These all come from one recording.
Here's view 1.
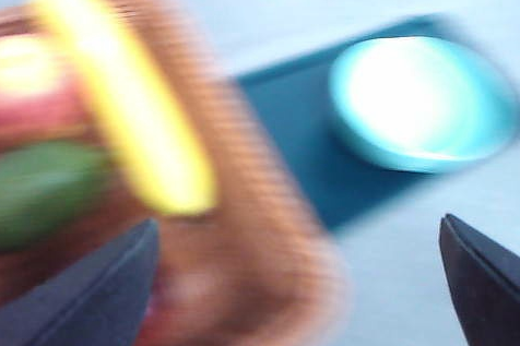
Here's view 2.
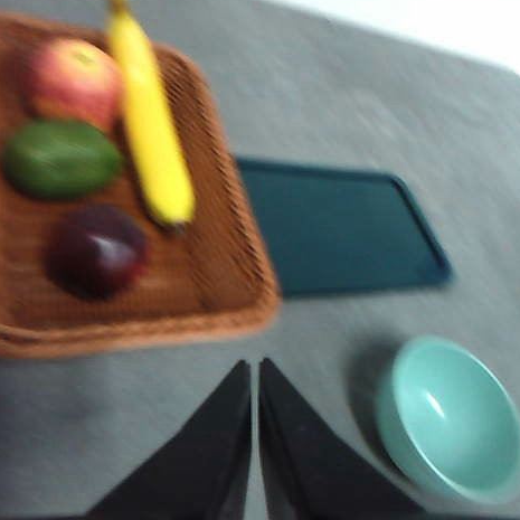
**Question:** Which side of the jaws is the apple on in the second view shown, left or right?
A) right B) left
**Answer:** B

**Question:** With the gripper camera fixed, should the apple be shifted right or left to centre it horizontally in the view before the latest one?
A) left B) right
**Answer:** B

